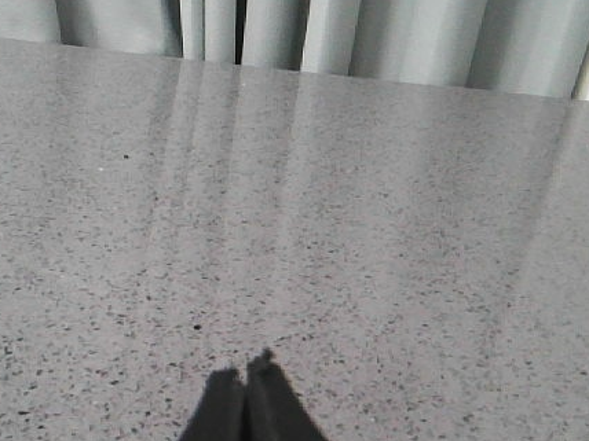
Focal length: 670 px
- Which one is closer to the lens, the spot at pixel (33, 11) or the spot at pixel (463, 436), in this image?
A. the spot at pixel (463, 436)
B. the spot at pixel (33, 11)
- A. the spot at pixel (463, 436)
- the depth at the spot at pixel (343, 143)?
A. 5.5cm
B. 47.6cm
C. 11.3cm
D. 23.2cm
- B. 47.6cm
- Estimate how far from the lens the spot at pixel (508, 253) is.
A. 7.7cm
B. 16.5cm
C. 35.4cm
- C. 35.4cm
- between the spot at pixel (482, 313) and the spot at pixel (117, 351) which is further from camera
A. the spot at pixel (117, 351)
B. the spot at pixel (482, 313)
- B. the spot at pixel (482, 313)
- how far away is the spot at pixel (512, 418) from the camera in this shot
A. 158.8cm
B. 23.8cm
C. 84.3cm
D. 44.8cm
- B. 23.8cm
